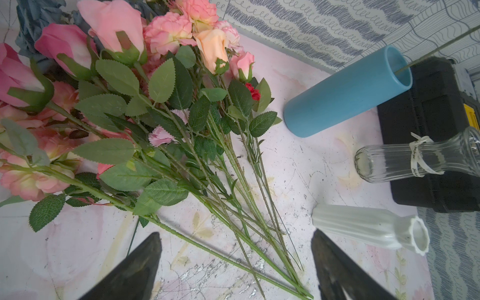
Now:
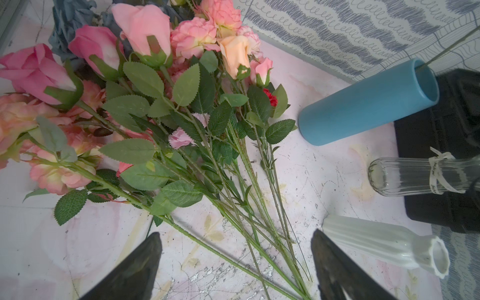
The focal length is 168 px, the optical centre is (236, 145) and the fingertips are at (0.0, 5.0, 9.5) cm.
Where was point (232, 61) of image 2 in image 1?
[210, 55]
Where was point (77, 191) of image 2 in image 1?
[54, 196]
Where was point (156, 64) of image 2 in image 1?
[129, 60]
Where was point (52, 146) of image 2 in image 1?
[21, 150]
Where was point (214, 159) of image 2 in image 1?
[197, 155]
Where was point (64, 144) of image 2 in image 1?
[35, 147]
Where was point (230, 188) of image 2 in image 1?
[215, 183]
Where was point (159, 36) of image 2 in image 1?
[130, 32]
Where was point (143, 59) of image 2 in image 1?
[115, 56]
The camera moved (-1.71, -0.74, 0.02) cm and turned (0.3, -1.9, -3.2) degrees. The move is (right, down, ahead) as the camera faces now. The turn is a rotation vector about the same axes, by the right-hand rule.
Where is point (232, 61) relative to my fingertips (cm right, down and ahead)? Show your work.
Match in image 1: (210, 55)
Lens distortion: small, but non-square pixels can throw off triangulation
Depth ≈ 23.7 cm
Right of the camera ≈ -0.5 cm
Down from the camera ≈ -11.1 cm
From the fingertips = (right, down, depth) − fingertips = (-0.5, -11.1, 23.7) − (0.0, 5.0, 9.5) = (-0.5, -16.1, 14.2) cm
Between the fingers? no
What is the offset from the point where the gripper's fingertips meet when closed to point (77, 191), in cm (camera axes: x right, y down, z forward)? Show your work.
Match in image 1: (54, 196)
Lens distortion: small
Corrected for the turn = (54, 196) rotated by (-0.3, 1.9, 3.2) degrees = (63, 185)
Shift in x = 63 − 77 = -14 px
Pixels from centre = 63 − 236 = -173 px
Depth = (focal length × move right − pixels from centre × move ahead) / shift = (168 × (-1.71) − (-173) × 0.02) / (-14) = (-287.28 − (-3.46)) / (-14) = -283.82 / (-14) = 20.3 cm
Right of the camera ≈ -19.3 cm
Down from the camera ≈ 5.2 cm
From the fingertips = (right, down, depth) − fingertips = (-19.3, 5.2, 20.3) − (0.0, 5.0, 9.5) = (-19.3, 0.2, 10.8) cm
Between the fingers? no
